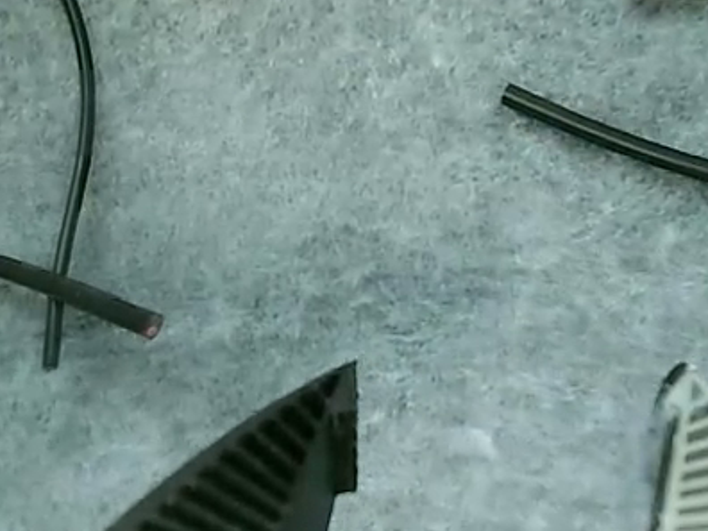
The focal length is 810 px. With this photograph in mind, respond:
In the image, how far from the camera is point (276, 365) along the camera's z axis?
0.180m

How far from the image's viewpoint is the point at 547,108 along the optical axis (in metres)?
0.166

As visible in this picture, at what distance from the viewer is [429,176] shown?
0.174m

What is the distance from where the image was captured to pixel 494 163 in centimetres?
17.1

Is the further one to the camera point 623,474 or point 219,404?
point 219,404

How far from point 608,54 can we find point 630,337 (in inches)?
2.31

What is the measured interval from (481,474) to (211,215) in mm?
83

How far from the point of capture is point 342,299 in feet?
0.582

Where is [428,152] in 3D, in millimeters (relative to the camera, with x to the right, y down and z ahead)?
(16, -24, 175)

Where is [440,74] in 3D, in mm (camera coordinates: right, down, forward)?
(19, -42, 176)

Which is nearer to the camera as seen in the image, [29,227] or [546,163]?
[546,163]

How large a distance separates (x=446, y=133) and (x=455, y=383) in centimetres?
5.4

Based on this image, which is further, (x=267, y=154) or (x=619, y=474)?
(x=267, y=154)

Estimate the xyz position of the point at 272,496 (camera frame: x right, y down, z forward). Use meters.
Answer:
(-0.010, 0.028, 0.099)

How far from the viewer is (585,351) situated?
0.535 ft

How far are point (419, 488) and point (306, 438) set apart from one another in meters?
0.067

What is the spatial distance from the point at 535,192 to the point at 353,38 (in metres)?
0.054

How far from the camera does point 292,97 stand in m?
0.184

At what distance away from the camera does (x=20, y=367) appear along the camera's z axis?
0.649ft

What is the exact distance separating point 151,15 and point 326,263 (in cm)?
7.5

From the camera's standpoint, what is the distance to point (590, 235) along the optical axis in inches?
6.48
